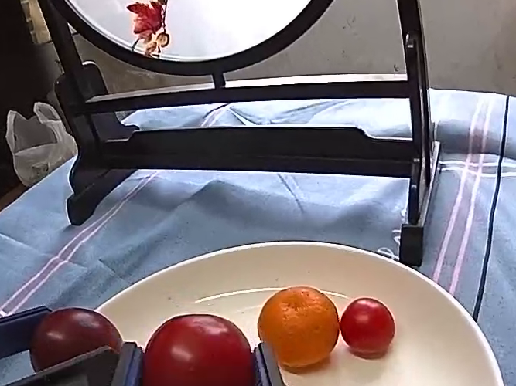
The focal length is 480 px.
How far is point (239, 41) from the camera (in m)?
0.36
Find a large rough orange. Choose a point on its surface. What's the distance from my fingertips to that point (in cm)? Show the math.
Where the fingertips would meet: at (202, 368), depth ≈ 12.9 cm
Large rough orange: at (296, 323), depth ≈ 24.4 cm
Ahead = object depth - fingertip depth = 24.4 - 12.9 = 11.5 cm
Right of the fingertips ≈ 5.0 cm
Down from the fingertips ≈ 0.9 cm
Total distance = sqrt(ahead^2 + right^2 + down^2) = sqrt(11.5^2 + 5.0^2 + 0.9^2) = 12.6 cm
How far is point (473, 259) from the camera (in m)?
0.29
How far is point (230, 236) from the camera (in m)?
0.40
